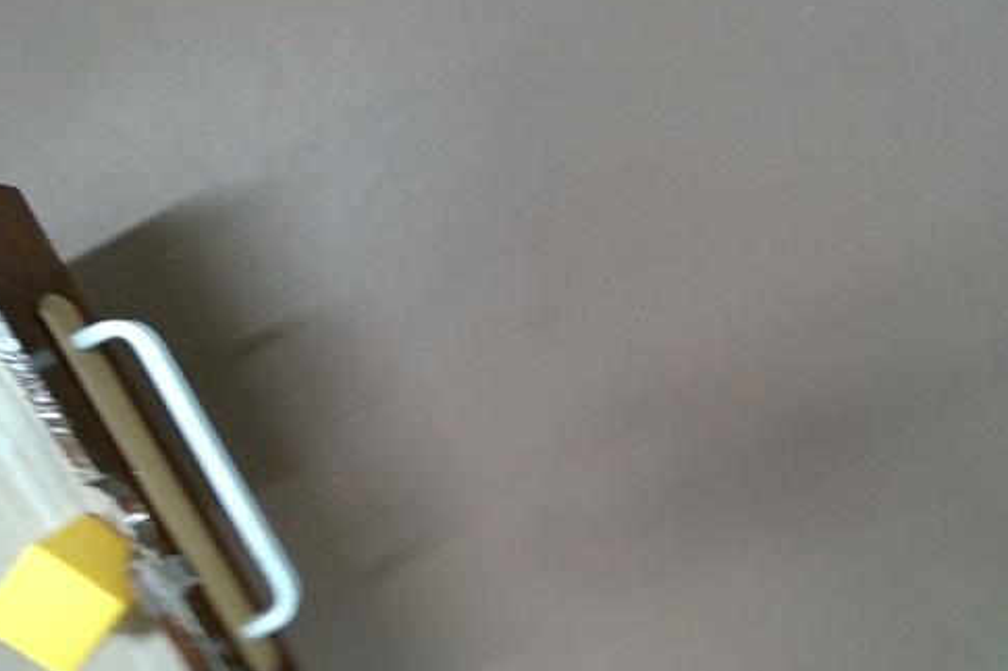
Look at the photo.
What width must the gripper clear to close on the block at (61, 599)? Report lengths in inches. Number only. 2.1
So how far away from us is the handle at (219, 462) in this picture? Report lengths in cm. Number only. 37.8
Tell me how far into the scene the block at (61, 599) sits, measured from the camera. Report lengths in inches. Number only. 14.4
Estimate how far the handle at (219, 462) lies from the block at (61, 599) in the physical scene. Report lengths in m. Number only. 0.094
